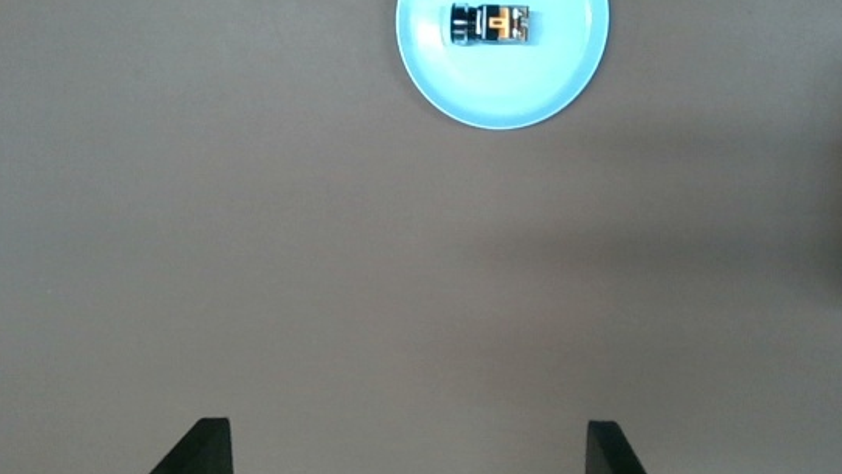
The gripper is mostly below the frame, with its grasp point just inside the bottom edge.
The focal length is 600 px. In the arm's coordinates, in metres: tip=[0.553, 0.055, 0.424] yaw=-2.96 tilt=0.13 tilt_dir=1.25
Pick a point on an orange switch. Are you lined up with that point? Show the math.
Orange switch: pixel (493, 22)
Going straight down, the gripper lands at: (465, 198)
Offset right in the image ≈ 0.027 m
Offset up in the image ≈ 0.159 m
Image right, in the arm's axes = (cos(yaw), sin(yaw)) = (cos(-2.96), sin(-2.96)) = (-0.984, -0.181)
Image up, in the arm's axes = (-sin(yaw), cos(yaw)) = (0.181, -0.984)
Move = offset right × image right + offset up × image up = 0.027 × (-0.984, -0.181) + 0.159 × (0.181, -0.984) = (0.002, -0.161) m
New position = tip + move = (0.553, 0.055) + (0.002, -0.161) = (0.555, -0.106) m
Length of the move = √(0.002² + (-0.161)²) = 0.161 m
Lined up (within 0.02 m)? 0.161 ≥ 0.02, so no
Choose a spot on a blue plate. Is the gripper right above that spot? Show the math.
Blue plate: pixel (451, 72)
Going straight down, the gripper lands at: (465, 198)
Offset right in the image ≈ -0.011 m
Offset up in the image ≈ 0.120 m
Image right, in the arm's axes = (cos(yaw), sin(yaw)) = (cos(-2.96), sin(-2.96)) = (-0.984, -0.181)
Image up, in the arm's axes = (-sin(yaw), cos(yaw)) = (0.181, -0.984)
Move = offset right × image right + offset up × image up = -0.011 × (-0.984, -0.181) + 0.120 × (0.181, -0.984) = (0.033, -0.116) m
New position = tip + move = (0.553, 0.055) + (0.033, -0.116) = (0.586, -0.061) m
Length of the move = √(0.033² + (-0.116)²) = 0.121 m
Lined up (within 0.02 m)? 0.121 ≥ 0.02, so no
